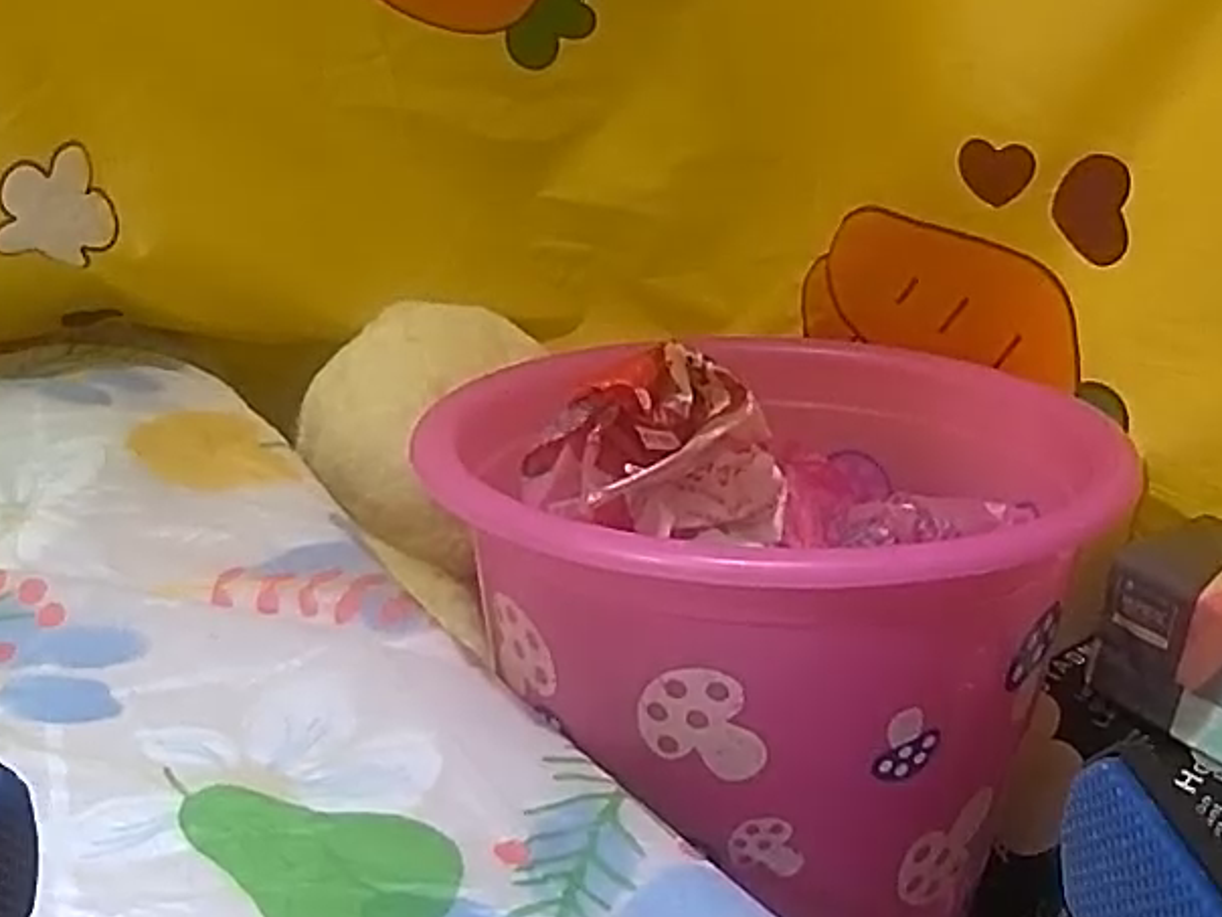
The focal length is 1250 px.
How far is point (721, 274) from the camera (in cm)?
73.4
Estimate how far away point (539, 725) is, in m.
0.374
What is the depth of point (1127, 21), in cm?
47.1
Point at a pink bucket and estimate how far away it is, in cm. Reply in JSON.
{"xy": [816, 715], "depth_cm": 33.2}
